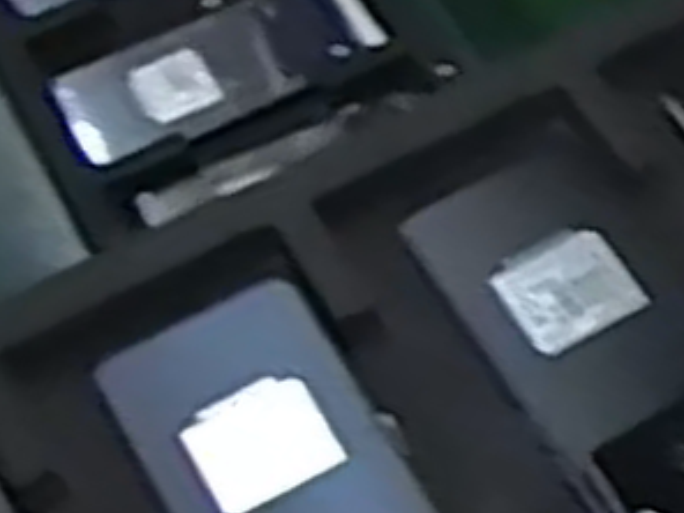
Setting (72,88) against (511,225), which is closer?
(511,225)

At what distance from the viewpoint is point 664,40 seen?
63.0 cm

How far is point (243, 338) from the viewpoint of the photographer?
59.6 cm

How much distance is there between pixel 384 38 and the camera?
1.01 m

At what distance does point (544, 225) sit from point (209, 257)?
11.6cm

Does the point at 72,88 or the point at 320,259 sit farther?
the point at 72,88

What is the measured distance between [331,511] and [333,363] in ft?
0.18

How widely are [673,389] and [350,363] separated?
11.0 centimetres

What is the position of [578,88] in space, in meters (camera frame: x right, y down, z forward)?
(0.085, -0.061, 0.623)

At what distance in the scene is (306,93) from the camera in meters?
1.00

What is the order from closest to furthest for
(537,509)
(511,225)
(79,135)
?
(537,509)
(511,225)
(79,135)

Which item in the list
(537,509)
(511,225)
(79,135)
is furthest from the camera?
(79,135)

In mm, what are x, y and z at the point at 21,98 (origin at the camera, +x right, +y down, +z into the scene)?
(-170, -85, 985)

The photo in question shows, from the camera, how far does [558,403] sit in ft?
1.87

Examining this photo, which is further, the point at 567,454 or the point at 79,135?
the point at 79,135

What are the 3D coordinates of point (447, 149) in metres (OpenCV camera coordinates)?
(0.038, -0.039, 0.626)

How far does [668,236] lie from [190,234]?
0.17 meters

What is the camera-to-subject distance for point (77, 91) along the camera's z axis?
98.1 cm

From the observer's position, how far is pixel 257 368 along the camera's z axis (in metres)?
0.59

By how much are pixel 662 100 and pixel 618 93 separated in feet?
0.05

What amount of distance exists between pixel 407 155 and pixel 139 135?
37.8 centimetres

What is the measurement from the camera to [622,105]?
24.48 inches

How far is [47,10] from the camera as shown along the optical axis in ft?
3.28
